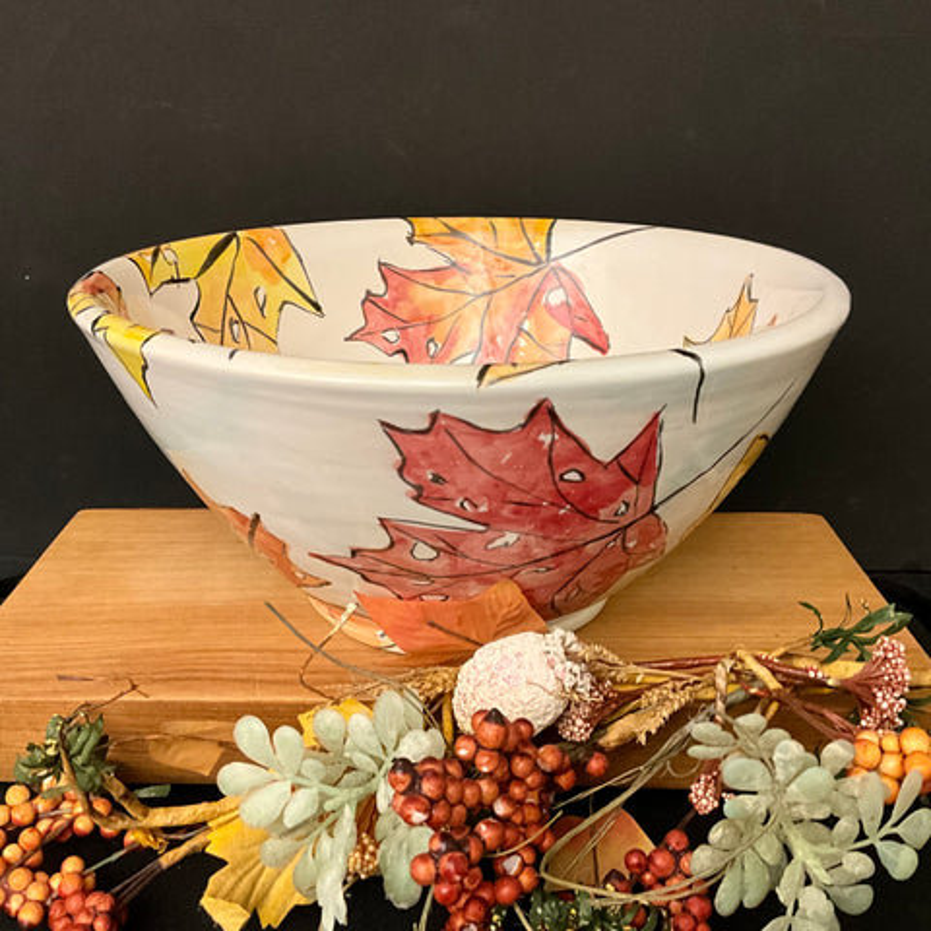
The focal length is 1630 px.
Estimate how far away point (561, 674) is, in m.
0.62
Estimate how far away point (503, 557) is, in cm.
63.0
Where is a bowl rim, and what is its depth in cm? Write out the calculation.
Position in the image: (468, 373)
Opposite edges: (90, 338), (846, 315)
Size in pixels = sqrt((846 - 90)**2 + (338 - 315)**2) = 756 px
True size ~ 27.0 cm
Depth = focal length * true size / size in pixels = 1630 * 27.0 / 756 = 58.2 cm
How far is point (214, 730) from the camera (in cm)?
69.3
